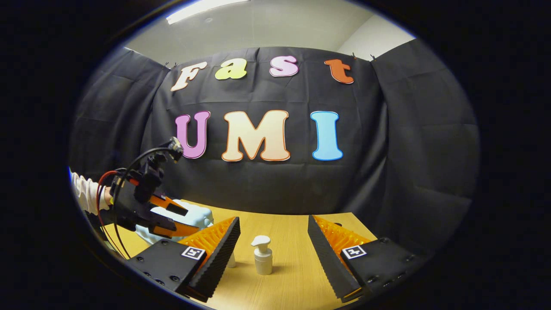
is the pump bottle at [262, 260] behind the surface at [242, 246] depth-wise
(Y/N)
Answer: N
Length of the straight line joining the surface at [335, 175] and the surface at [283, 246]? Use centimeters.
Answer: Roughly 45.3 cm.
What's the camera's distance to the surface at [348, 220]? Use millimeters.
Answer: The camera is 564 mm from the surface at [348, 220].
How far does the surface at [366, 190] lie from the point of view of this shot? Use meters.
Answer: It's about 0.650 m away.
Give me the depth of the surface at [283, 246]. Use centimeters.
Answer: Close to 41.7 cm.
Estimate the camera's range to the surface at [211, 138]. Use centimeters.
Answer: 73.9 cm or so.
